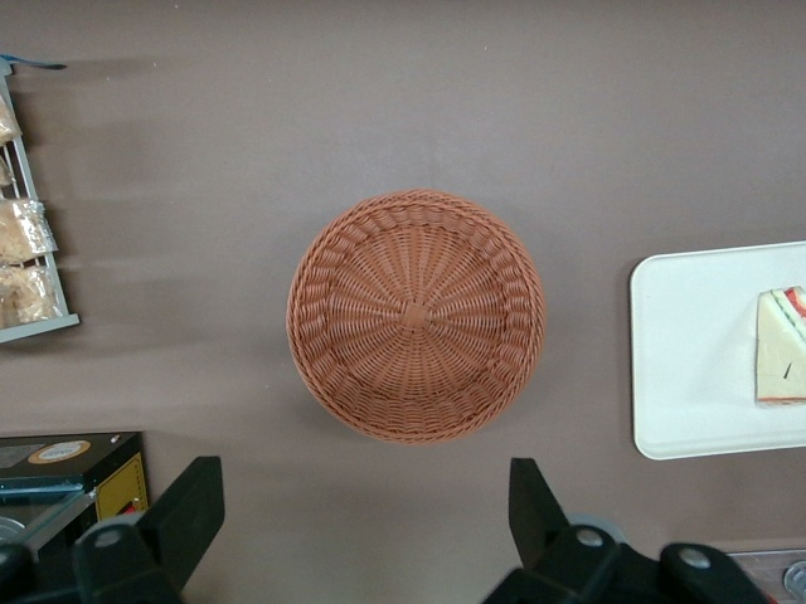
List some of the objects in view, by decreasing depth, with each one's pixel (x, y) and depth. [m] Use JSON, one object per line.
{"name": "white rectangular tray", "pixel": [694, 315], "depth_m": 0.606}
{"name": "round wicker basket", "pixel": [414, 316], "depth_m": 0.593}
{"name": "packaged bread", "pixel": [28, 296], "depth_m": 0.557}
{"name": "packaged bread", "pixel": [25, 234], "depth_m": 0.545}
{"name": "black yellow box", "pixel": [53, 488], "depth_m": 0.508}

